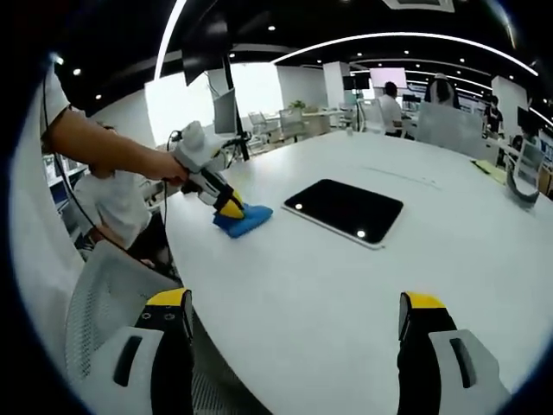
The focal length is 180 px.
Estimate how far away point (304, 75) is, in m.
4.705
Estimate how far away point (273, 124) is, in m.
4.207
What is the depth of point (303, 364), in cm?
13.6
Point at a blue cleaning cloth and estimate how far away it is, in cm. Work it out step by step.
Pixel: (256, 215)
Edges: (219, 228), (271, 209)
Size in pixels = sqrt((271 - 219)^2 + (228 - 209)^2) = 55 px
Physical size ≈ 11.3 cm
Distance = focal length * physical size / size in pixels = 180 * 11.3 / 55 = 37.0 cm
